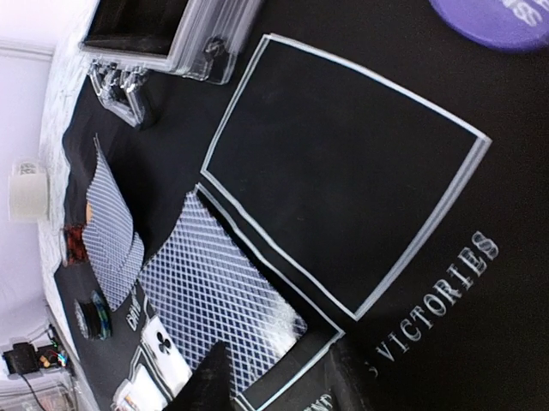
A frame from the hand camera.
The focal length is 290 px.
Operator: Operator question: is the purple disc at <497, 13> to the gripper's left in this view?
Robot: nope
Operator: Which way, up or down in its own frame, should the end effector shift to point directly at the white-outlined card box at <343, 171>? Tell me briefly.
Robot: Shift up.
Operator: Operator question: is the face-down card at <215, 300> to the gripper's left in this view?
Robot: yep
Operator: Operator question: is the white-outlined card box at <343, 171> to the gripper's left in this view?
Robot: nope
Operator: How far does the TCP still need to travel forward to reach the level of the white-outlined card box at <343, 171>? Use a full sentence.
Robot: Along the gripper's pointing direction, the white-outlined card box at <343, 171> lies ahead of the fingertips by 1 in.
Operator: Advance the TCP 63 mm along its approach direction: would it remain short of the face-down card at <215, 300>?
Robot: nope
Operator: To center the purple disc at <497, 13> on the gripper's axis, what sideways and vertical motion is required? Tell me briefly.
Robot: You'd move 2 in right and 4 in up.
